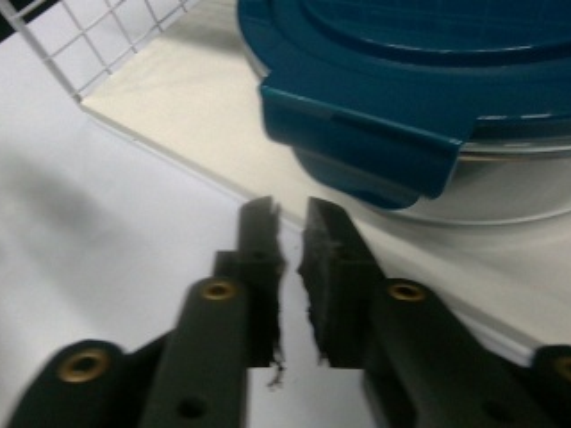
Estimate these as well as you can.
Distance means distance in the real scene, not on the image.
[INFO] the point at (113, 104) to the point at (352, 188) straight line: 19.6 centimeters
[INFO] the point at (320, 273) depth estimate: 8.6 centimeters
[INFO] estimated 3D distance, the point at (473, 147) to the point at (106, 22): 35.1 centimeters
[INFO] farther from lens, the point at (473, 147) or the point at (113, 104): the point at (113, 104)
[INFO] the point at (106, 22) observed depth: 32.9 centimeters
